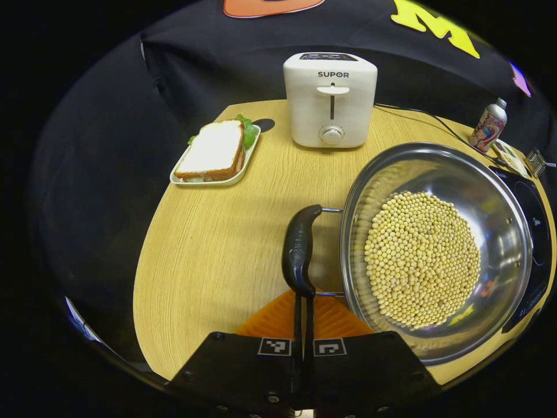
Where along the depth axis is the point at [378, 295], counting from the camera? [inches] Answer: 6.0 inches.
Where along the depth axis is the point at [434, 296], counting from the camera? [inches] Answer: 5.1 inches.
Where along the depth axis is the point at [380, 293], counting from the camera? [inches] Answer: 6.0 inches.
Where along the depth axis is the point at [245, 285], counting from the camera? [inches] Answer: 7.3 inches.
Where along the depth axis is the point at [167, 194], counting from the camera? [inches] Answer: 11.1 inches.
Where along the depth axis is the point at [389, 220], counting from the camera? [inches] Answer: 7.7 inches.
